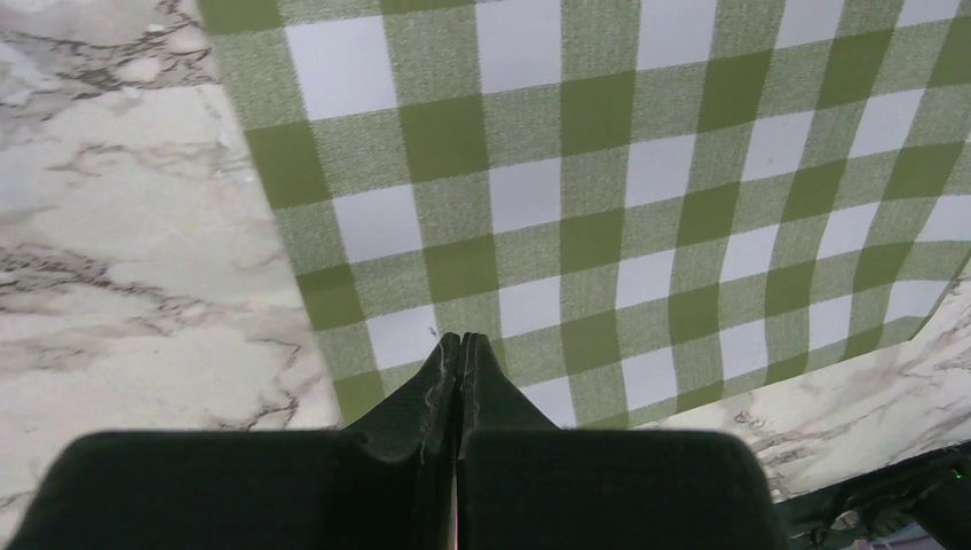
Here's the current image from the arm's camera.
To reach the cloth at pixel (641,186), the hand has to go right.
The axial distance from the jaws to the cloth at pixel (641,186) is six centimetres.
